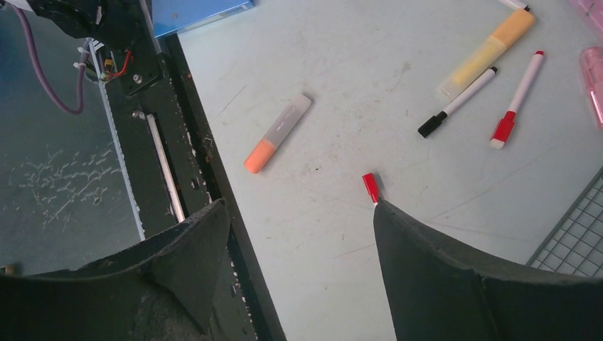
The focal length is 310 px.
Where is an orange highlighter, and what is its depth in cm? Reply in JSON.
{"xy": [296, 109], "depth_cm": 38.7}
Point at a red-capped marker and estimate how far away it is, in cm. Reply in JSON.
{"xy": [503, 131], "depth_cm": 31.8}
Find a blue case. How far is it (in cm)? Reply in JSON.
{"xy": [178, 14], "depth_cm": 45.5}
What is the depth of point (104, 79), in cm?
48.5
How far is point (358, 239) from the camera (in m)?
0.358
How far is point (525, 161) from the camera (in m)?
0.318
